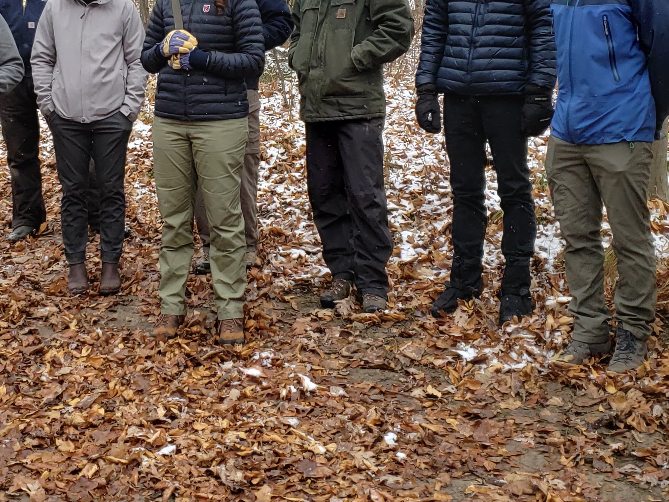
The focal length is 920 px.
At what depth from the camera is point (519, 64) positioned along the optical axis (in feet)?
18.3

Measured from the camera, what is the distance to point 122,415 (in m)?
4.72

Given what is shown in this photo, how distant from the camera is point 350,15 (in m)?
5.65

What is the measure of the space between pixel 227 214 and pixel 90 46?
1.52 metres

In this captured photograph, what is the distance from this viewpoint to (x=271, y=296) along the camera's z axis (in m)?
6.35

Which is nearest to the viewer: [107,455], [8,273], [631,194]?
[107,455]

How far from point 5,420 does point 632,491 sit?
291 centimetres

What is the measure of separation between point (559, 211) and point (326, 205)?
147 centimetres

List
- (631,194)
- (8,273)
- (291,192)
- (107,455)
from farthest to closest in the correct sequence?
(291,192) → (8,273) → (631,194) → (107,455)

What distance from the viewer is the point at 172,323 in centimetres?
560

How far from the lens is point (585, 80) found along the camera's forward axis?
5.11 meters

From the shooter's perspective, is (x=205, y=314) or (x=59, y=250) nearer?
(x=205, y=314)

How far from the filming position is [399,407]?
498cm

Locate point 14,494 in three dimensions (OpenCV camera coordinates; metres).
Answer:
(-1.40, 1.06, 4.03)

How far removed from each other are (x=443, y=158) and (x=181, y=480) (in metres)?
5.46

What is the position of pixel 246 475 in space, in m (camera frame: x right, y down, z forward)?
(-0.41, 0.97, 4.23)

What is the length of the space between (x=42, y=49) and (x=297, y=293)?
2.40m

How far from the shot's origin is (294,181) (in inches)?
325

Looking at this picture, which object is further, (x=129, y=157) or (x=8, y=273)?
(x=129, y=157)

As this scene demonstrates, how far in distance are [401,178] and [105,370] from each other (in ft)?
13.1

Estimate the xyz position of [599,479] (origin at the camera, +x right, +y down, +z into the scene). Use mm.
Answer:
(1108, 955, 4398)

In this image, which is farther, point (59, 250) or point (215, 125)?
point (59, 250)

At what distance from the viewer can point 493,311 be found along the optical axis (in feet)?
19.8
